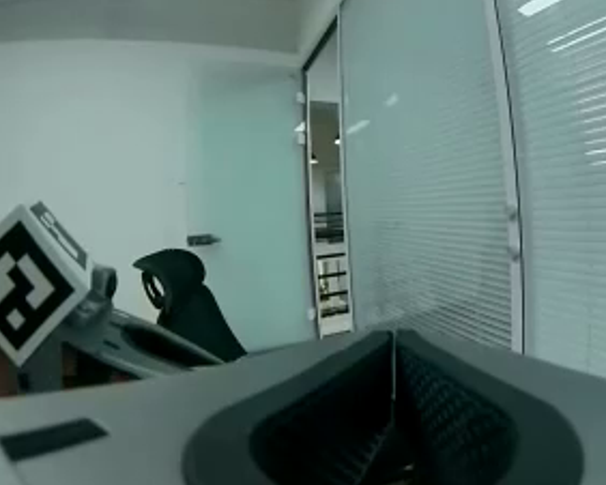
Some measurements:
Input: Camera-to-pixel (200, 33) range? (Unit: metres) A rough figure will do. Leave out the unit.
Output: 2.37
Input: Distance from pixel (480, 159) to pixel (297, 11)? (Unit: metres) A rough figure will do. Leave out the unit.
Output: 2.57
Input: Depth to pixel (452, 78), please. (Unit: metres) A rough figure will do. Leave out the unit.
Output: 0.77
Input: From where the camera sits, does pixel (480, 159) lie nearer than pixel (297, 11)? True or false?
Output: True.
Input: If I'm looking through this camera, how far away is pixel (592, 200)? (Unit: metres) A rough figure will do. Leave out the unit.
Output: 0.44
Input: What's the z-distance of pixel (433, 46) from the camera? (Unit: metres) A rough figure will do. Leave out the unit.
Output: 0.83
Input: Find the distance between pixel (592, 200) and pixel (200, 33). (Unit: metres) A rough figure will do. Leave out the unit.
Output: 2.88
